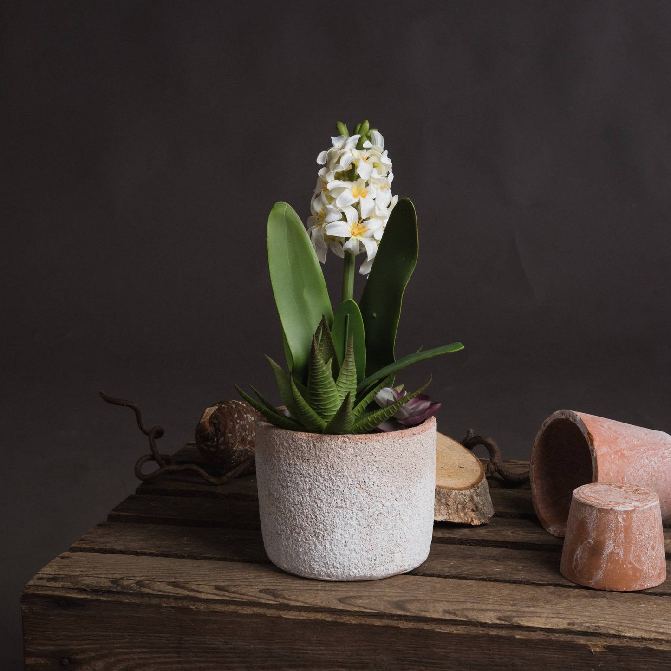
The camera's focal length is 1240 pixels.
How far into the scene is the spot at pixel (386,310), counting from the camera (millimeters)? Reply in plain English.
Its depth is about 861 millimetres.
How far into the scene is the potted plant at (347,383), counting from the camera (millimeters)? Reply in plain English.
Its depth is about 835 millimetres.
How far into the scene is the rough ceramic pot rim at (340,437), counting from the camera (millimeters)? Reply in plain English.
Its depth is about 821 millimetres.
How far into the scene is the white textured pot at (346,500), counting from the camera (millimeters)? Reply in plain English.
Its depth is about 825 millimetres.
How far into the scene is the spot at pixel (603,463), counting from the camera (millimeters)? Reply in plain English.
Its depth is about 904 millimetres.
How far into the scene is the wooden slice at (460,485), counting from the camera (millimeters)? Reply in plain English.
Its depth is about 957 millimetres.
